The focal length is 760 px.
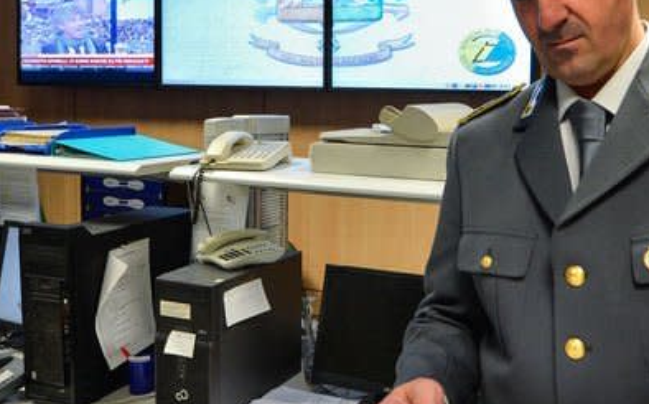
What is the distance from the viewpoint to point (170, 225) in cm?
208

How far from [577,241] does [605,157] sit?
105 millimetres

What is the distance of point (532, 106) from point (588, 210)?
19 cm

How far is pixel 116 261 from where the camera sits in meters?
1.91

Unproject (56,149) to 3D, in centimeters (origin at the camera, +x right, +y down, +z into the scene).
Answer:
(-72, -15, 217)

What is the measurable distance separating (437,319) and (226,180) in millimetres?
918

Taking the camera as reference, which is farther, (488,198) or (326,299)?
(326,299)

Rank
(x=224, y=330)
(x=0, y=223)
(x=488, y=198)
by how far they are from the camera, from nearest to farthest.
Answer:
1. (x=488, y=198)
2. (x=224, y=330)
3. (x=0, y=223)

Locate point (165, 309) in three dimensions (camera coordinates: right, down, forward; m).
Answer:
(-0.35, 0.24, 1.77)

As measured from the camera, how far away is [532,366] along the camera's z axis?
90 cm

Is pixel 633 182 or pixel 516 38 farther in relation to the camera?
pixel 516 38

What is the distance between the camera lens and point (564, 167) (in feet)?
3.01

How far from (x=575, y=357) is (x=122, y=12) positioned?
328 centimetres

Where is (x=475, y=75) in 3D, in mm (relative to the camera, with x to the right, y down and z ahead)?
(594, -499, 2906)

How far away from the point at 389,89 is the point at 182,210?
4.11 ft

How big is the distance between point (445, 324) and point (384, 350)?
783 millimetres

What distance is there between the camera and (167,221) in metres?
2.07

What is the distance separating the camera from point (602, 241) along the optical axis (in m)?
0.86

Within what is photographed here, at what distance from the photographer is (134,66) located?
371cm

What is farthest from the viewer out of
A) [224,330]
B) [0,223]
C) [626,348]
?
[0,223]

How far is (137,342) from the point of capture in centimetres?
200

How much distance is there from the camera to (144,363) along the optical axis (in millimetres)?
1964

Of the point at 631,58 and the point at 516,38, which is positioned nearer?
the point at 631,58
